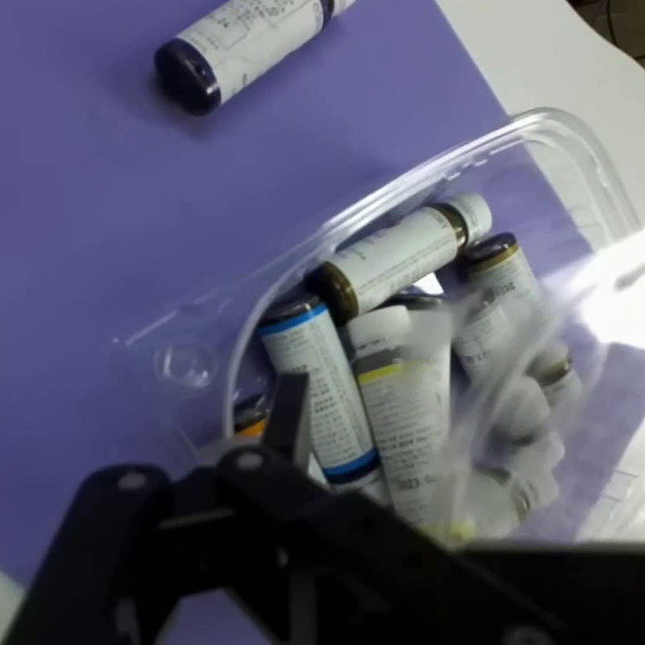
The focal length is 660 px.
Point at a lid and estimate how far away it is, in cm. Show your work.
Position in the image: (469, 204)
Endpoints: (461, 193), (483, 237)
Span in the image = sqrt((483 - 461)^2 + (237 - 193)^2) = 49 px
Physical span: about 1.9 cm
Depth = focal length * physical span / span in the image = 660 * 1.9 / 49 = 25.6 cm
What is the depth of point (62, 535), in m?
0.10
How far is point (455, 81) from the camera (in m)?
0.28
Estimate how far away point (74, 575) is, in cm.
8.7
